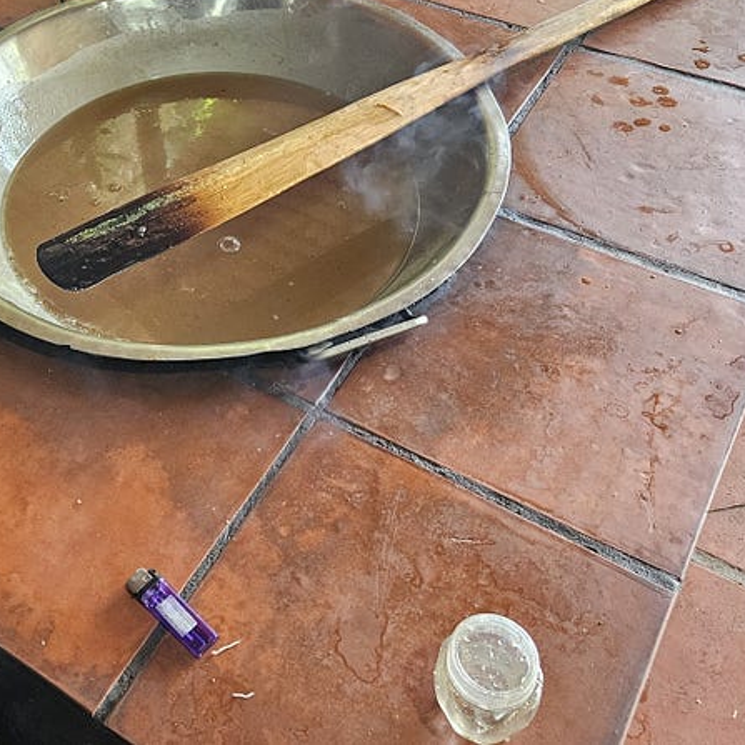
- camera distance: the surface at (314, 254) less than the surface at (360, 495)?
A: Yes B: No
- B
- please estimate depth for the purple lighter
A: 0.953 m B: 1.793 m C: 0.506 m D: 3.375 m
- A
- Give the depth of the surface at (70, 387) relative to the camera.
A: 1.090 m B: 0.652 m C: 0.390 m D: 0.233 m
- A
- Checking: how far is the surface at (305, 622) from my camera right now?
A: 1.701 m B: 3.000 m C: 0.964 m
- C
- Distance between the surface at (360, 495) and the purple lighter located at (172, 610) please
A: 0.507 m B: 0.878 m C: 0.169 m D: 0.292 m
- C
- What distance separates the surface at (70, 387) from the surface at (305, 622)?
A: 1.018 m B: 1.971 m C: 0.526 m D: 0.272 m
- D
